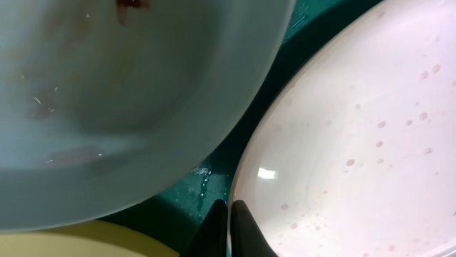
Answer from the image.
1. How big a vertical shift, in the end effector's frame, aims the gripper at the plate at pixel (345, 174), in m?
Up: 0.003m.
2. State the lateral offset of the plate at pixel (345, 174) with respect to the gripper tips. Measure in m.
Right: 0.057m.
